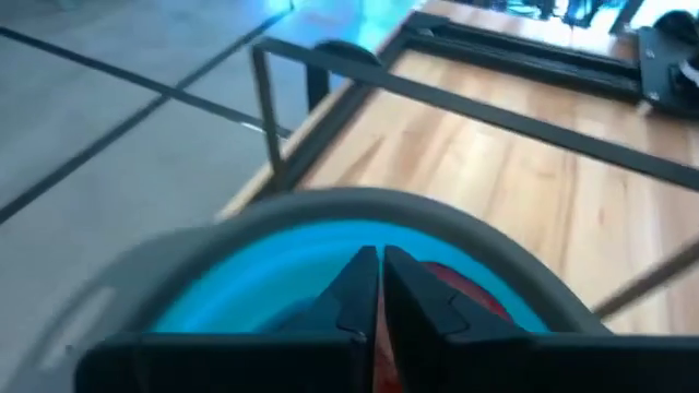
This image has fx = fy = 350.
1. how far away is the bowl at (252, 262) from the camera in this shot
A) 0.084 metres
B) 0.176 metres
B)
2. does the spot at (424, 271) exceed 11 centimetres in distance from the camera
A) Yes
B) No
B)
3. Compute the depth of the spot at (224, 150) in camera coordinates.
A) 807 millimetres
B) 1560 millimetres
B)
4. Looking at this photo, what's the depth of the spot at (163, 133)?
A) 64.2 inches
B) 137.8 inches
A)
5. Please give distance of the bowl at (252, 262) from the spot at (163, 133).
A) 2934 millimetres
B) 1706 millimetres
B)
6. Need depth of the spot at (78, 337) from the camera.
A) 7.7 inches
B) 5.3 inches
B)
